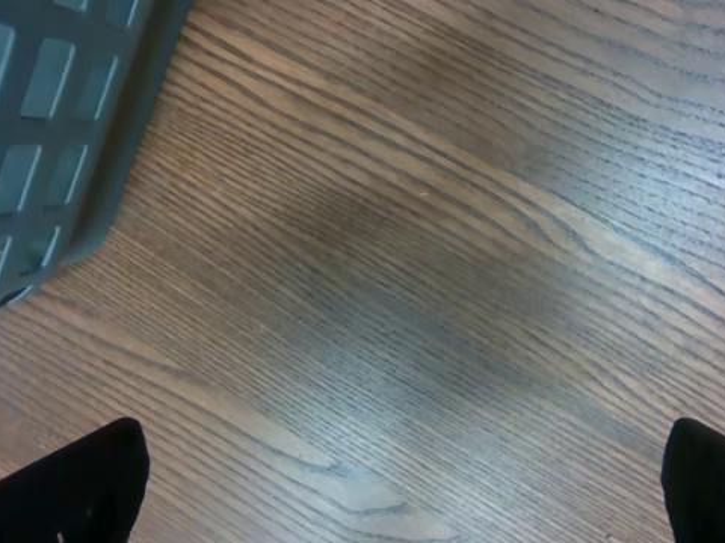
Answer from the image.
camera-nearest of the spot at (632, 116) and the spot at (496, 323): spot at (632, 116)
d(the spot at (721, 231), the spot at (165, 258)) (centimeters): 25.3
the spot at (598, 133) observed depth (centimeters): 18.9
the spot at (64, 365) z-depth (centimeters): 29.0
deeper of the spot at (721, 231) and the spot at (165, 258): spot at (165, 258)
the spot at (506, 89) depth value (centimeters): 19.6
